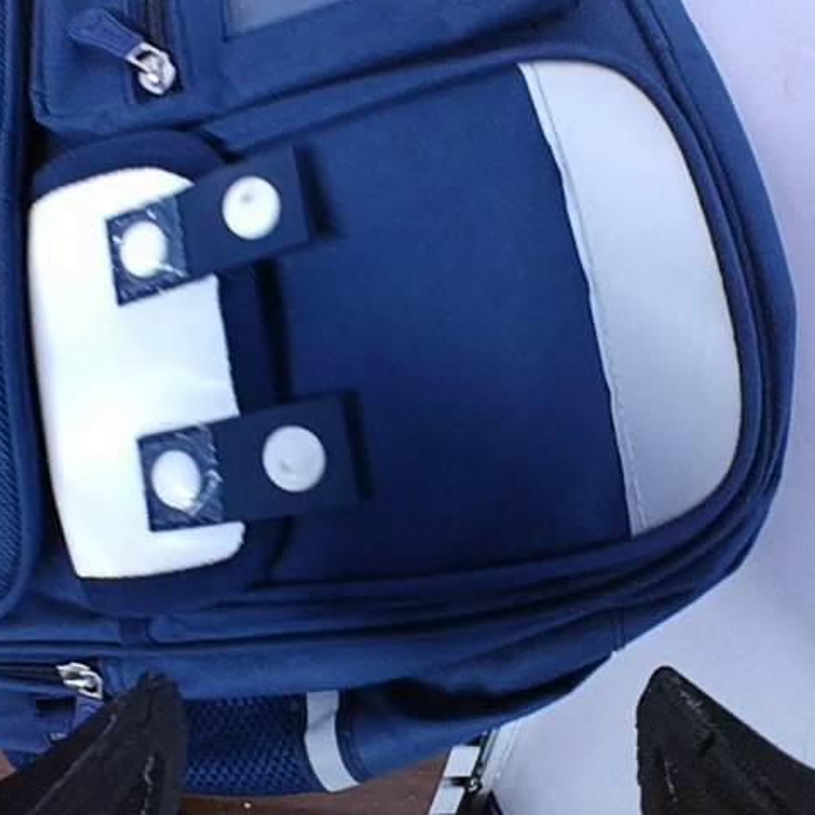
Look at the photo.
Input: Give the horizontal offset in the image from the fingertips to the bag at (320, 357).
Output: left 2 cm
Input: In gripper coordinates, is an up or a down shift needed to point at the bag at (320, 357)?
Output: up
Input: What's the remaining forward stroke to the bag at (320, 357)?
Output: roughly 6 cm
